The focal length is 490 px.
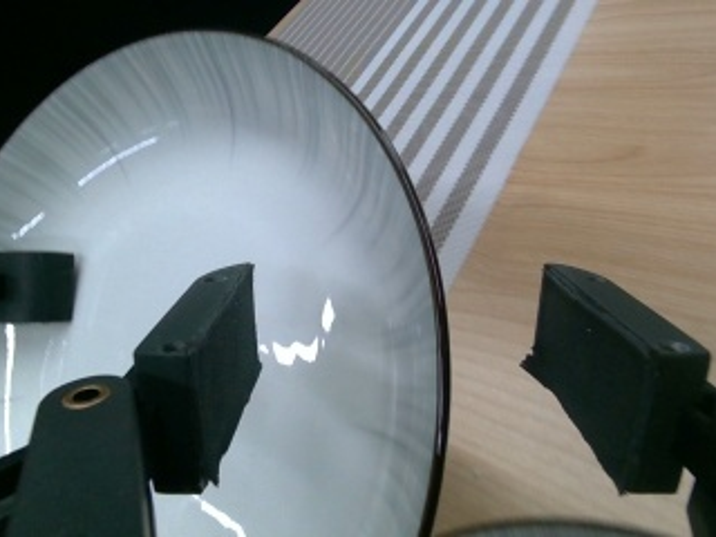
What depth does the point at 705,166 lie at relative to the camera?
0.212 metres

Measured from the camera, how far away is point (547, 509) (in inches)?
6.31

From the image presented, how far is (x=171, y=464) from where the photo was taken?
68mm

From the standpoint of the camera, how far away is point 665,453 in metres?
0.069

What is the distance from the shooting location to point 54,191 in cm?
16.8

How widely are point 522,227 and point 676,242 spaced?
6.3 cm

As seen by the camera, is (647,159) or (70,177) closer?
(70,177)

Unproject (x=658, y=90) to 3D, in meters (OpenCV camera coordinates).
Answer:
(0.155, -0.092, 0.248)

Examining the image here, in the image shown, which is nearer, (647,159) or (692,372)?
(692,372)

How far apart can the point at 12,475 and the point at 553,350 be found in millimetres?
88

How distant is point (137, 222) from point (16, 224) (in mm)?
48

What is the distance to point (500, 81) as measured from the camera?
0.991 ft

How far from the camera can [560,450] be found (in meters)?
0.169

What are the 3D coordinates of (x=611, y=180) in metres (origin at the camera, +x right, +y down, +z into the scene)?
(0.119, -0.041, 0.227)

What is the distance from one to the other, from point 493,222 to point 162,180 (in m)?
0.154

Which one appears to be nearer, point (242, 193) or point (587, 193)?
point (242, 193)

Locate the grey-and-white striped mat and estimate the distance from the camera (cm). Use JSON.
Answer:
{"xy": [466, 77], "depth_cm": 31.9}

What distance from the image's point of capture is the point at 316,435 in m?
0.123
